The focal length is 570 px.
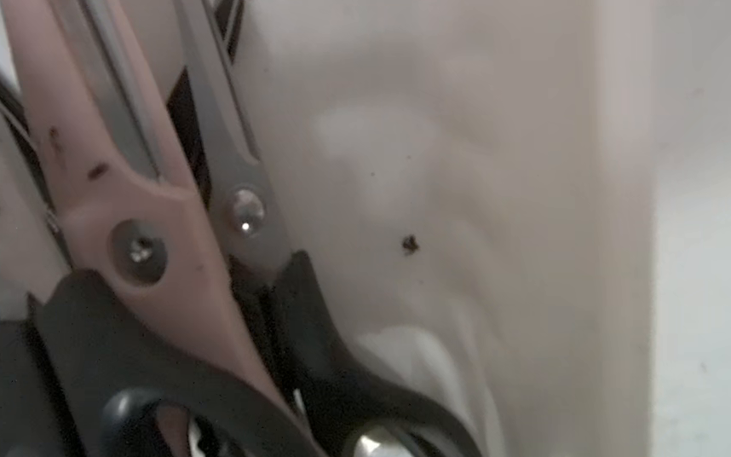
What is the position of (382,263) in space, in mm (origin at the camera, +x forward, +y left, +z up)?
(129, -3, -7)

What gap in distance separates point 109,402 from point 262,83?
64mm

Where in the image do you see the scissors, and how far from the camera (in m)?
(130,245), 0.094 m

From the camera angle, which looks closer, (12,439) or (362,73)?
(12,439)

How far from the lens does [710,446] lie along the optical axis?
14.0 centimetres

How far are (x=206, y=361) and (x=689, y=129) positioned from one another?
104mm

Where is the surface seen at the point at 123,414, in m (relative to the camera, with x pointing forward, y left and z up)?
(0.085, 0.037, -0.026)

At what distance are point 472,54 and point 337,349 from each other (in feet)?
0.20

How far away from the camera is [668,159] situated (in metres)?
0.12

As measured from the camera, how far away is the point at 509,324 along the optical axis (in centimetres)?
13.3

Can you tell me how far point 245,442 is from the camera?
8.4 cm

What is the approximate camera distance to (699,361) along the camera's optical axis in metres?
0.14

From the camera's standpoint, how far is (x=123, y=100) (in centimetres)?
9.3

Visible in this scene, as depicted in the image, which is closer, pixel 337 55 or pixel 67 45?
pixel 67 45

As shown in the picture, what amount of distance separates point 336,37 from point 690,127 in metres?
0.07

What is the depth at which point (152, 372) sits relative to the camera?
0.278 ft

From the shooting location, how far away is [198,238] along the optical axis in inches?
3.72
